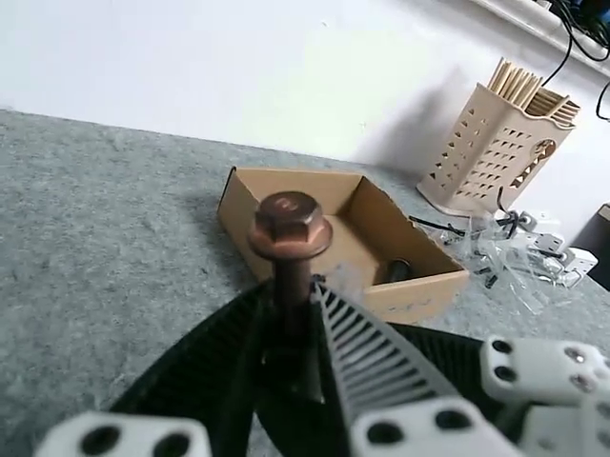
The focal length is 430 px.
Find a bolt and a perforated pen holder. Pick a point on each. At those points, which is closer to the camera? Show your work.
Bolt: pixel (291, 228), depth ≈ 10.3 cm
Perforated pen holder: pixel (496, 132), depth ≈ 51.5 cm
Depths: 10.3 < 51.5
Closer: bolt
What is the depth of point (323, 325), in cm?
10.5
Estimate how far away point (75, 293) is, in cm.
25.7
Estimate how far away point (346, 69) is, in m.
0.520
